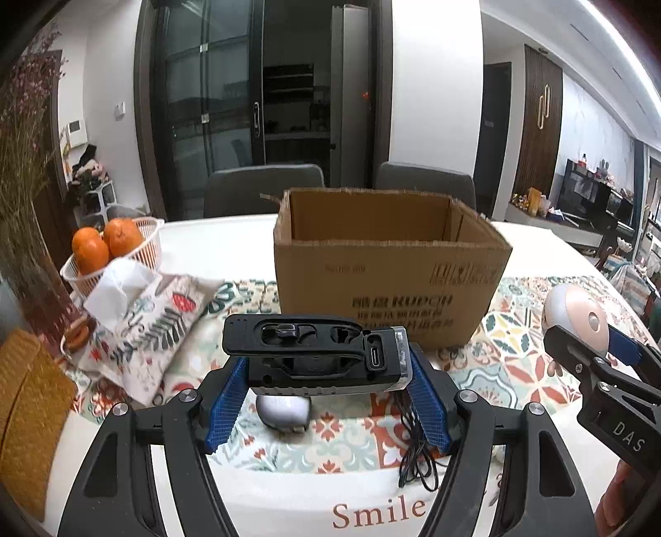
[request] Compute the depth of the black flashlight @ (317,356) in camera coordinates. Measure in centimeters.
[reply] 8.1cm from the camera.
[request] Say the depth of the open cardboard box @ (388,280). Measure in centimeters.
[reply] The camera is 21.4cm from the open cardboard box @ (388,280).
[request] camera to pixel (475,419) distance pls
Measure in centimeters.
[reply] It's roughly 5.9cm from the lens.
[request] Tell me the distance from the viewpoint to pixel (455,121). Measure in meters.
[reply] Close to 1.138m.
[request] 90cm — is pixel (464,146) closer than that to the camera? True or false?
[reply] false
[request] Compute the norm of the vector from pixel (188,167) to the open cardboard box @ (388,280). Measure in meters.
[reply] Looks like 1.667m.
